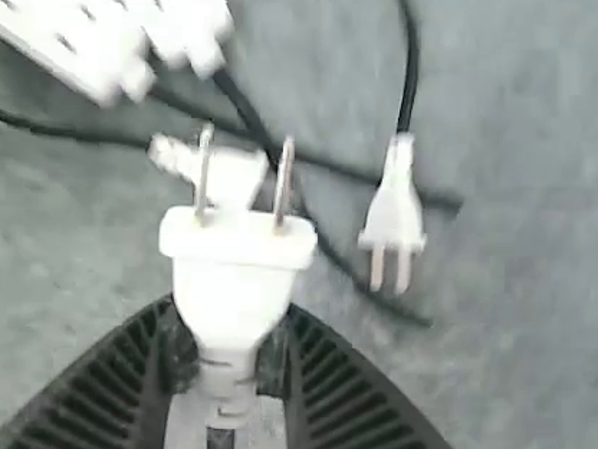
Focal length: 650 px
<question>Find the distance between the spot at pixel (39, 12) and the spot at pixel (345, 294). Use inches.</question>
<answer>The distance is about 5.8 inches.</answer>
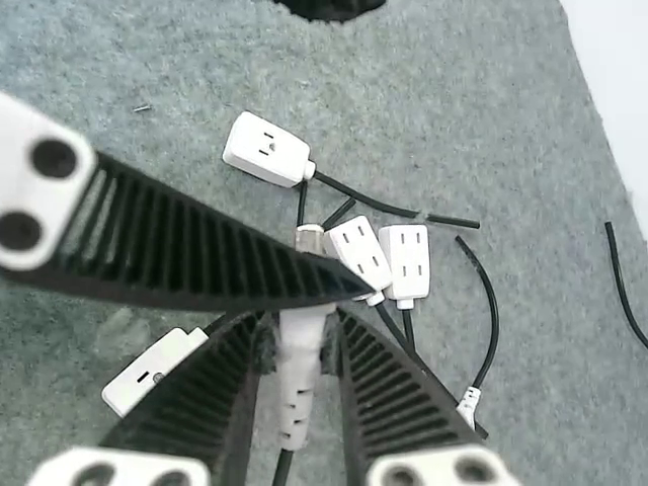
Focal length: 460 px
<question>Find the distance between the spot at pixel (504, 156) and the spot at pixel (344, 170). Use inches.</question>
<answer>The distance is about 5.9 inches.</answer>
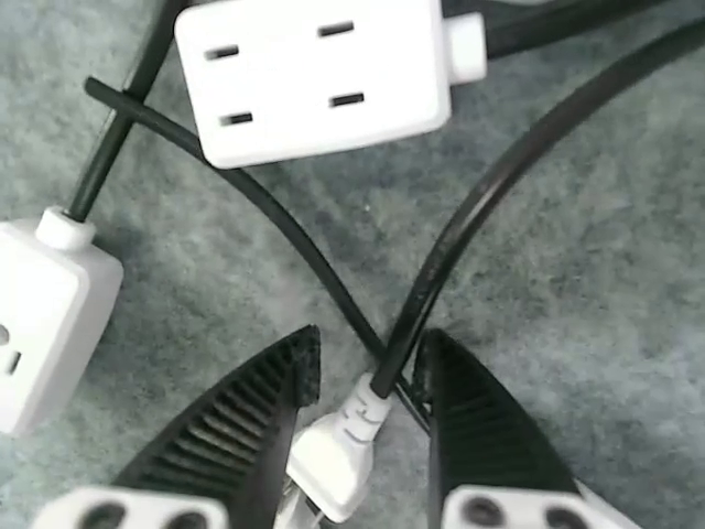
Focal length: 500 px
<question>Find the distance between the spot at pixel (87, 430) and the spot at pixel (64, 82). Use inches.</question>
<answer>The distance is about 3.9 inches.</answer>
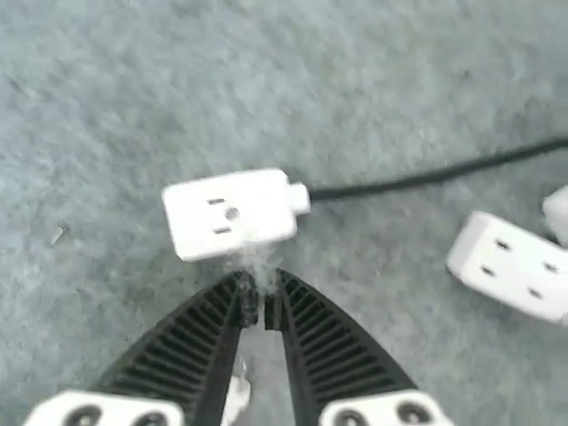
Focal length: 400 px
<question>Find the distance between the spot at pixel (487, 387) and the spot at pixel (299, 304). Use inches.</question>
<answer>The distance is about 5.1 inches.</answer>
